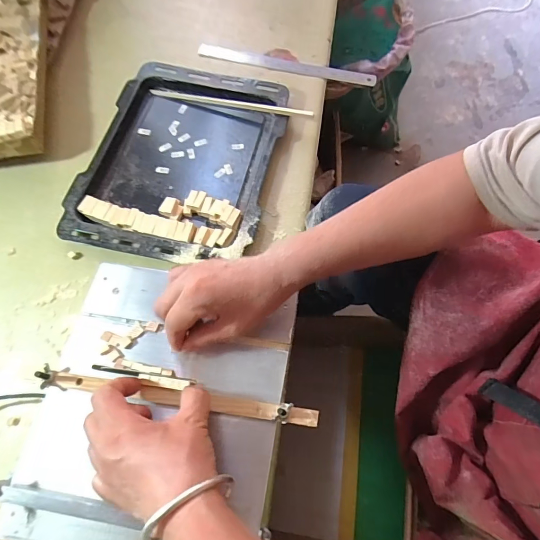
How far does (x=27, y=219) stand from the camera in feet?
1.853

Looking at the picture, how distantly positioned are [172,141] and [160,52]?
231 mm

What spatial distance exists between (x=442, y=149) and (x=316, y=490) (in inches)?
51.37

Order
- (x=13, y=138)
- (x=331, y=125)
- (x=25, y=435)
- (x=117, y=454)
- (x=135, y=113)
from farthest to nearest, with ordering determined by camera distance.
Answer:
(x=331, y=125), (x=135, y=113), (x=13, y=138), (x=25, y=435), (x=117, y=454)

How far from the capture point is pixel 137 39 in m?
0.733

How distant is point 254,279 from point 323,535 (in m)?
0.531

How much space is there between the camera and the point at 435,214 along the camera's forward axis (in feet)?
1.052

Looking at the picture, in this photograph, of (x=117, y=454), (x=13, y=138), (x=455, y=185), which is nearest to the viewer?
(x=117, y=454)

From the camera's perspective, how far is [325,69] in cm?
66.4

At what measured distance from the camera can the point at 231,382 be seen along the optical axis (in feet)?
1.202

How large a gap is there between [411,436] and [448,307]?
7.31 inches

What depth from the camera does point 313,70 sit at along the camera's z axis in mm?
673

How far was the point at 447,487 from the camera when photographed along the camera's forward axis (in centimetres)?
37.5

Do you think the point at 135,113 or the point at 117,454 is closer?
the point at 117,454

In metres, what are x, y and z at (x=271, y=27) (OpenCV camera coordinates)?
(0.007, -0.475, 0.738)

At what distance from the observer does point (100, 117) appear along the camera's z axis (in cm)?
63.1

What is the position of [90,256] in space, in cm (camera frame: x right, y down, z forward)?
(-24.6, -1.8, 53.0)

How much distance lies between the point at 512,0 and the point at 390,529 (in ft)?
8.209

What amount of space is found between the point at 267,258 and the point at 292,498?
1.675 feet

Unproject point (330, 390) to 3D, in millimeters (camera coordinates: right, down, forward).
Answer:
(123, 243, 714)

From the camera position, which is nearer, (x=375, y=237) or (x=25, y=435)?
(x=375, y=237)

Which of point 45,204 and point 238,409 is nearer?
point 238,409

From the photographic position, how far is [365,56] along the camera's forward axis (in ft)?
4.153
